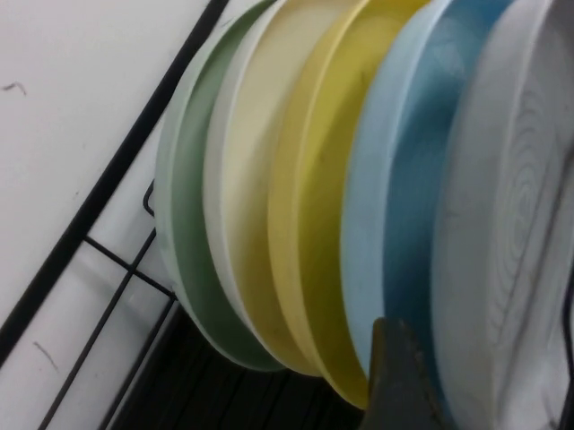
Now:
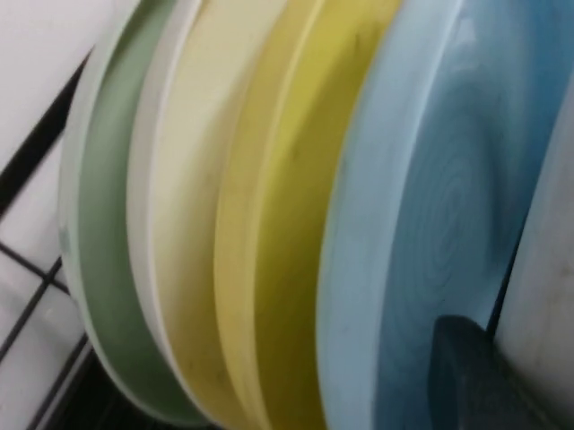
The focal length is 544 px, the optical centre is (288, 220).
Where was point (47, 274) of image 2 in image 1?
[131, 266]
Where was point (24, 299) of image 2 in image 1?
[113, 287]
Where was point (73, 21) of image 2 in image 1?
[143, 62]
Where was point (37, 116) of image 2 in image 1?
[118, 140]
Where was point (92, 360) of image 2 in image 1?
[167, 338]
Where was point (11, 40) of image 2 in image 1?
[97, 81]
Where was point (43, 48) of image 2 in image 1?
[121, 85]
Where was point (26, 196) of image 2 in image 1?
[112, 204]
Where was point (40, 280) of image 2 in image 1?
[126, 271]
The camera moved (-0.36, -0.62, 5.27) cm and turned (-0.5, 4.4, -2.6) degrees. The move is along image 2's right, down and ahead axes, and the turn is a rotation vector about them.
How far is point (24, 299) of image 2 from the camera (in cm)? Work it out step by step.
Match in image 1: (113, 287)
Lens distortion: small
Corrected for the turn = (113, 287) rotated by (0.5, -4.4, 2.6) degrees = (63, 275)
Disparity in x = 63 - 24 = 39 px
Pixels from centre = 63 - 288 = -225 px
Depth = (focal length · move right - pixels from centre · move ahead) / disparity = (544 · (-0.36) - (-225) · 5.27) / 39 = (-195.84 - (-1185.75)) / 39 = 989.91 / 39 = 25.4 cm
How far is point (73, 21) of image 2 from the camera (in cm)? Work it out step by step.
Match in image 1: (143, 62)
Lens distortion: small
Corrected for the turn = (143, 62) rotated by (0.5, -4.4, 2.6) degrees = (104, 46)
Disparity in x = 104 - 73 = 31 px
Pixels from centre = 104 - 288 = -184 px
Depth = (focal length · move right - pixels from centre · move ahead) / disparity = (544 · (-0.36) - (-184) · 5.27) / 31 = (-195.84 - (-969.68)) / 31 = 773.84 / 31 = 25.0 cm
